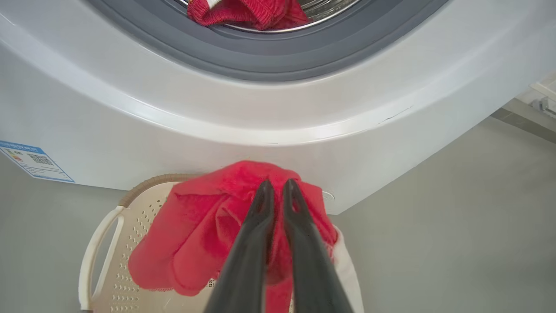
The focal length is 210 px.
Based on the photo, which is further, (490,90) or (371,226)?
(371,226)

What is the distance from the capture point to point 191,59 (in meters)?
0.19

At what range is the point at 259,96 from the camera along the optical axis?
0.23 metres

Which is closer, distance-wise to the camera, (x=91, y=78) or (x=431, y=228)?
(x=91, y=78)

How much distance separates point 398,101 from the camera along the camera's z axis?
8.79 inches

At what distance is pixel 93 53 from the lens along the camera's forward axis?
7.06 inches

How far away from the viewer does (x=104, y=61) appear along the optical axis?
18.7 cm

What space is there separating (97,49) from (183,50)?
7.3cm

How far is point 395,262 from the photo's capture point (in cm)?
49.3

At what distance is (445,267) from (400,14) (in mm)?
642

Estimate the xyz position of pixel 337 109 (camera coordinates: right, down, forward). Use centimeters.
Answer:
(6.8, -4.9, 24.3)

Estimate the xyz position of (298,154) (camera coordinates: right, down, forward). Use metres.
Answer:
(0.028, 0.004, 0.288)

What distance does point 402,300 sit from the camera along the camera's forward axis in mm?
448

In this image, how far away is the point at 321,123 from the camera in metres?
0.26

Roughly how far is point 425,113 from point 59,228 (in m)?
0.56

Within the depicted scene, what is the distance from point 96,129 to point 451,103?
0.39m

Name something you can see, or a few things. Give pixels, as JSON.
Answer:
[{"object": "red-and-white garment", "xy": [196, 225]}]
